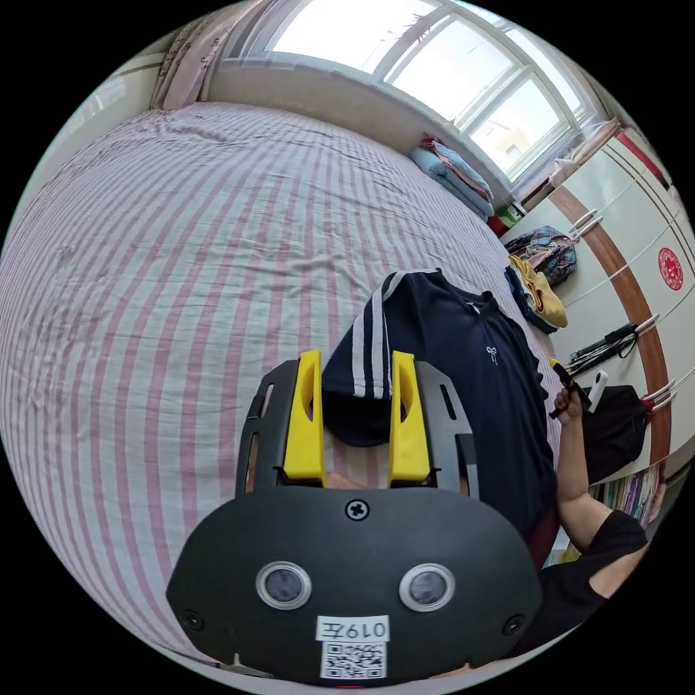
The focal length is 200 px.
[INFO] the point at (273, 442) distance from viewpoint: 7.0cm
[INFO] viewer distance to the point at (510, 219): 130.7cm
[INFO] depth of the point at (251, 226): 21.9cm
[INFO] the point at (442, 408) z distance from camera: 8.1cm
